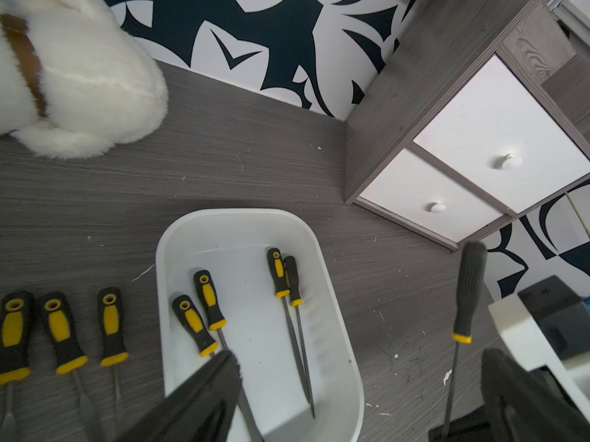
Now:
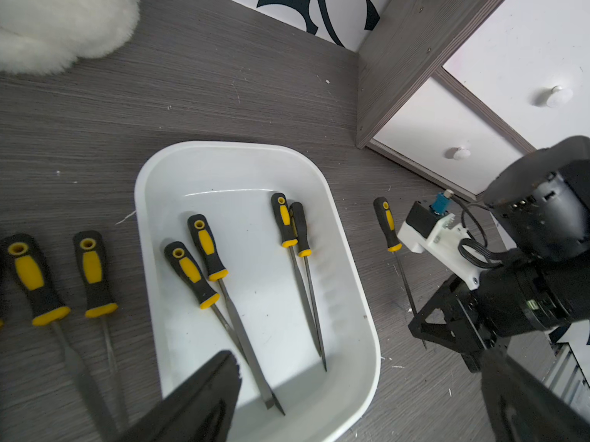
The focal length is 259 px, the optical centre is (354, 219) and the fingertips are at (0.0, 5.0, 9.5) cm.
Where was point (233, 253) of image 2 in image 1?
[232, 304]
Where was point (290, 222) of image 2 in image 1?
[283, 274]
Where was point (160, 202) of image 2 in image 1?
[173, 260]
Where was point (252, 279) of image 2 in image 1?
[248, 327]
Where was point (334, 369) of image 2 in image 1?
[321, 416]
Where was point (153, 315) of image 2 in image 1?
[164, 362]
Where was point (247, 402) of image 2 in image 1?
out of view
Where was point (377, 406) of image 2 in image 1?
out of view
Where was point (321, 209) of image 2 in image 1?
[311, 262]
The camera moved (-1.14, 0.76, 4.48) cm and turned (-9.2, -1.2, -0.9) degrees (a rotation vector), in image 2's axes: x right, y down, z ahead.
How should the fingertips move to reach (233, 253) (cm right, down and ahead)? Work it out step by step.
Same point in image 1: (232, 304)
Lens distortion: small
Corrected for the turn = (232, 304) rotated by (9.2, 1.2, 0.9) degrees = (242, 258)
Disparity in x = 242 - 233 = 9 px, too small to triangulate
Depth ≈ 26.0 cm
Right of the camera ≈ -12.2 cm
Down from the camera ≈ 3.2 cm
Offset = (right, down, depth) - fingertips = (-12.2, 3.2, 26.0) - (0.0, 5.0, 9.5) = (-12.2, -1.8, 16.5) cm
Would the fingertips close on that exact spot? no
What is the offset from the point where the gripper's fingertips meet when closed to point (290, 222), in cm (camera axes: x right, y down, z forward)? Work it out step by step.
Same point in image 1: (283, 274)
Lens distortion: small
Corrected for the turn = (283, 274) rotated by (9.2, 1.2, 0.9) degrees = (290, 230)
Disparity in y = 230 - 222 = 8 px, too small to triangulate
Depth ≈ 29.5 cm
Right of the camera = (x - centre x) * depth / focal length = (290 - 354) * 29.5 / 259 = -7.3 cm
Down from the camera = (y - centre y) * depth / focal length = (222 - 219) * 29.5 / 259 = 0.3 cm
Offset = (right, down, depth) - fingertips = (-7.3, 0.3, 29.5) - (0.0, 5.0, 9.5) = (-7.3, -4.7, 20.0) cm
Would the fingertips close on that exact spot? no
